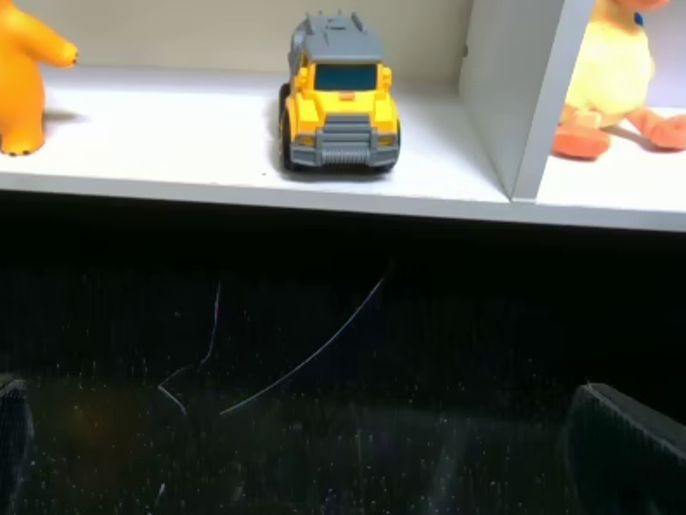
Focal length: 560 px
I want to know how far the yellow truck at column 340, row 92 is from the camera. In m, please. ~0.290 m
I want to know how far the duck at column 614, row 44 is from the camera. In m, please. ~0.338 m
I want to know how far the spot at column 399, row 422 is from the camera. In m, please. ~0.296 m
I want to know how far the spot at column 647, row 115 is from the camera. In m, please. ~0.364 m
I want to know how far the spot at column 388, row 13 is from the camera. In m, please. ~0.432 m
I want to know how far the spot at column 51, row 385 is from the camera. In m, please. ~0.288 m
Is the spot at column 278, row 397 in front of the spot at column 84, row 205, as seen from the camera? yes
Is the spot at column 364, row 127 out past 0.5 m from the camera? no
